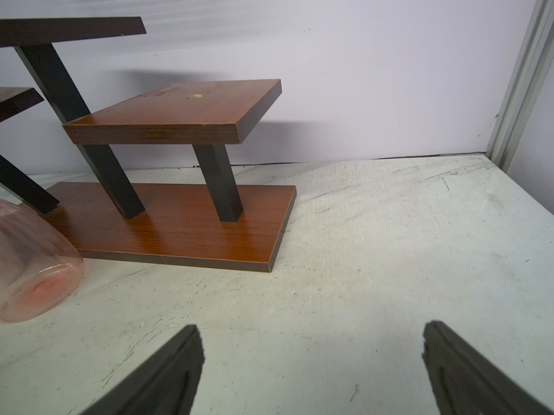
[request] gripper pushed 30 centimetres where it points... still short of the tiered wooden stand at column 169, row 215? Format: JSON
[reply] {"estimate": false}
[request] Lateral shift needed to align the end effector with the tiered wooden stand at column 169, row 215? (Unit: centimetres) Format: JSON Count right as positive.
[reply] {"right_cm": -21.8}
